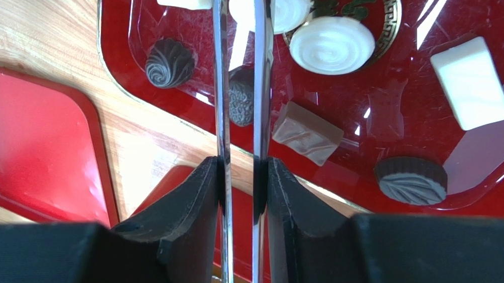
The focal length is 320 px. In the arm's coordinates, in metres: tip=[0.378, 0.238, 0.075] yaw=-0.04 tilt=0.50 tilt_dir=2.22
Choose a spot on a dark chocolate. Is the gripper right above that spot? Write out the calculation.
Dark chocolate: pixel (411, 178)
Spot straight below the gripper: (269, 114)
Error right in the picture: about 0.081 m
Error up in the picture: about -0.018 m
Picture right, in the arm's axes = (cos(yaw), sin(yaw)) = (cos(-0.04), sin(-0.04)) = (0.999, -0.040)
Picture up, in the arm's axes = (-sin(yaw), cos(yaw)) = (0.040, 0.999)
Move = error right * picture right + error up * picture up = 0.081 * (0.999, -0.040) + (-0.018) * (0.040, 0.999) = (0.080, -0.021) m
New position = tip + move = (0.378, 0.238) + (0.080, -0.021) = (0.458, 0.217) m
Distance to move = sqrt(0.080^2 + (-0.021)^2) = 0.083 m
Lined up (within 0.02 m)? 0.083 >= 0.02, so no
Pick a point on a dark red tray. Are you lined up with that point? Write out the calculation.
Dark red tray: pixel (503, 159)
Spot straight below the gripper: (269, 114)
Error right in the picture: about 0.121 m
Error up in the picture: about -0.007 m
Picture right, in the arm's axes = (cos(yaw), sin(yaw)) = (cos(-0.04), sin(-0.04)) = (0.999, -0.040)
Picture up, in the arm's axes = (-sin(yaw), cos(yaw)) = (0.040, 0.999)
Move = error right * picture right + error up * picture up = 0.121 * (0.999, -0.040) + (-0.007) * (0.040, 0.999) = (0.121, -0.012) m
New position = tip + move = (0.378, 0.238) + (0.121, -0.012) = (0.499, 0.226) m
Distance to move = sqrt(0.121^2 + (-0.012)^2) = 0.122 m
Lined up (within 0.02 m)? 0.122 >= 0.02, so no
